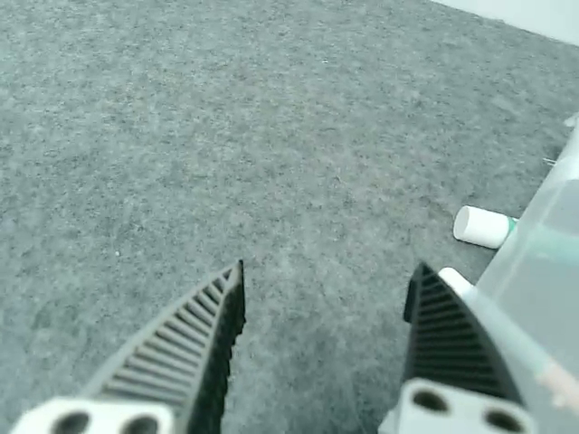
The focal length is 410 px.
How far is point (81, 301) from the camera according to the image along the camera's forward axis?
18.5 cm

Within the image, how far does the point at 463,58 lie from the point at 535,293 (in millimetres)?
191

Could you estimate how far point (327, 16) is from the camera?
325 millimetres

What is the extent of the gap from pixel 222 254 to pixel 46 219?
0.090 m

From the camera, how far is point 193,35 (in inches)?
11.84

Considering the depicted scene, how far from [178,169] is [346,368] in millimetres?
137

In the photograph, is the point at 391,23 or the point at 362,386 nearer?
the point at 362,386

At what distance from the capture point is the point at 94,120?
0.244 metres

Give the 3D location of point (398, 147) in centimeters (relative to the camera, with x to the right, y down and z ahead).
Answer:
(6.7, -4.4, 25.0)

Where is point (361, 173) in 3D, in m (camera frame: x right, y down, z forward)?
(0.042, -0.027, 0.237)

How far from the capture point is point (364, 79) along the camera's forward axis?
0.941ft

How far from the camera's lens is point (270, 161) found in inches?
9.34

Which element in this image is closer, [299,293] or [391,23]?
[299,293]

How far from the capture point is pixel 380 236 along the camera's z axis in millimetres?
213

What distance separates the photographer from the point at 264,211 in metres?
0.218

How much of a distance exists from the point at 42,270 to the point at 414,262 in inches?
7.04

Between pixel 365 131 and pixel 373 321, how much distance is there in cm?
12.4

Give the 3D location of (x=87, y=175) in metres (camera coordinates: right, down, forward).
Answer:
(-0.110, -0.024, 0.222)

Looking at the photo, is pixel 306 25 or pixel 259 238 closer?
pixel 259 238

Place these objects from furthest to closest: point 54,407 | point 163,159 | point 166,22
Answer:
point 166,22 > point 163,159 > point 54,407

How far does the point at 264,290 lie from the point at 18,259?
117 mm

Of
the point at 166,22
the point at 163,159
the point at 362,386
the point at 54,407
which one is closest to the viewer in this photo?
the point at 54,407

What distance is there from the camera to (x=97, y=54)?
27.8cm
